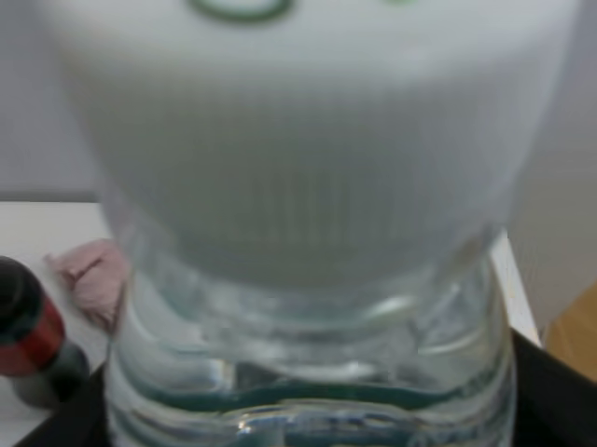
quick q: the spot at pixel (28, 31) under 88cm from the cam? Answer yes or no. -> Yes.
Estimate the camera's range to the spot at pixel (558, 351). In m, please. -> 1.413m.
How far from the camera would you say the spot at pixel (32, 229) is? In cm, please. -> 60.7cm.
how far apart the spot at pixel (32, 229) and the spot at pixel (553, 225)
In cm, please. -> 62.3cm.
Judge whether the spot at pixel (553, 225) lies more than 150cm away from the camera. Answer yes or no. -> No.
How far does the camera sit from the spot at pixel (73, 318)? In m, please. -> 0.535m.
